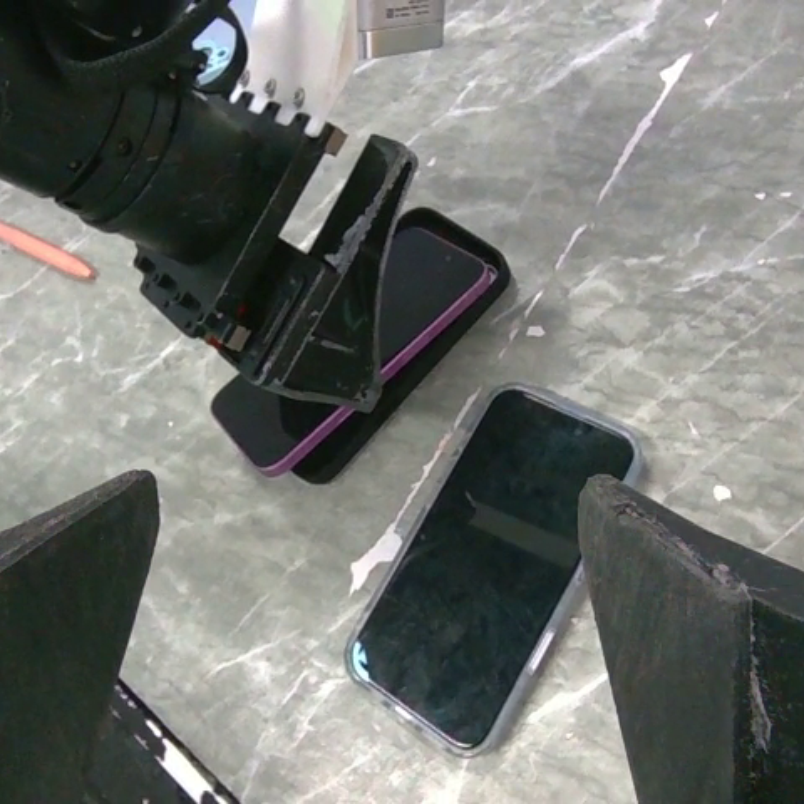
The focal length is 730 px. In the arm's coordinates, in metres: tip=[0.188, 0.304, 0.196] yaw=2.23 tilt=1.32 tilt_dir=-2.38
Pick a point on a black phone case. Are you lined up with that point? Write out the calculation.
Black phone case: at (325, 461)
Going straight down, the gripper lands at: (543, 611)
Gap right in the image ≈ -0.099 m
Gap up in the image ≈ 0.077 m
Image right, in the arm's axes = (cos(yaw), sin(yaw)) = (cos(2.23), sin(2.23)) = (-0.612, 0.790)
Image up, in the arm's axes = (-sin(yaw), cos(yaw)) = (-0.790, -0.612)
Move = gap right * image right + gap up * image up = -0.099 * (-0.612, 0.790) + 0.077 * (-0.790, -0.612) = (0.000, -0.125) m
Target = tip + move = (0.188, 0.304) + (0.000, -0.125) = (0.188, 0.179) m
Distance to move = sqrt(0.000^2 + (-0.125)^2) = 0.125 m
Lined up (within 0.02 m)? 0.125 >= 0.02, so no
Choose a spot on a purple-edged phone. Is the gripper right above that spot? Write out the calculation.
Purple-edged phone: at (275, 426)
Going straight down, the gripper lands at: (543, 611)
Gap right in the image ≈ -0.117 m
Gap up in the image ≈ 0.091 m
Image right, in the arm's axes = (cos(yaw), sin(yaw)) = (cos(2.23), sin(2.23)) = (-0.612, 0.790)
Image up, in the arm's axes = (-sin(yaw), cos(yaw)) = (-0.790, -0.612)
Move = gap right * image right + gap up * image up = -0.117 * (-0.612, 0.790) + 0.091 * (-0.790, -0.612) = (0.000, -0.148) m
Target = tip + move = (0.188, 0.304) + (0.000, -0.148) = (0.188, 0.156) m
Distance to move = sqrt(0.000^2 + (-0.148)^2) = 0.148 m
Lined up (within 0.02 m)? 0.148 >= 0.02, so no
